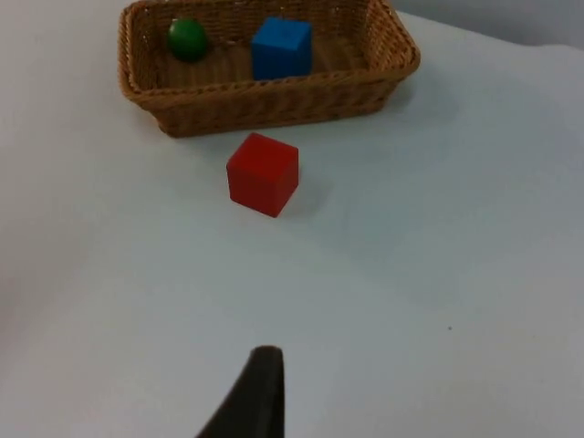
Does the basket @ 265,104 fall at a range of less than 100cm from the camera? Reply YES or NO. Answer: YES.
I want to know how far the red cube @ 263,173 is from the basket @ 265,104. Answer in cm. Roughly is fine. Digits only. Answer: 10
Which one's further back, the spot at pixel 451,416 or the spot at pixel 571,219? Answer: spot at pixel 571,219
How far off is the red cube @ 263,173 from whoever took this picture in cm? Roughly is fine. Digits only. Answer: 48
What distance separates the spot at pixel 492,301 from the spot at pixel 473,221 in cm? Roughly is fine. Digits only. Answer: 9
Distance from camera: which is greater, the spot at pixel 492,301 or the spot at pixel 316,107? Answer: spot at pixel 316,107
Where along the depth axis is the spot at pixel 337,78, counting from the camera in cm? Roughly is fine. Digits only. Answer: 53
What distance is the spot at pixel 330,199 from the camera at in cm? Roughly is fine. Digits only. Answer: 52
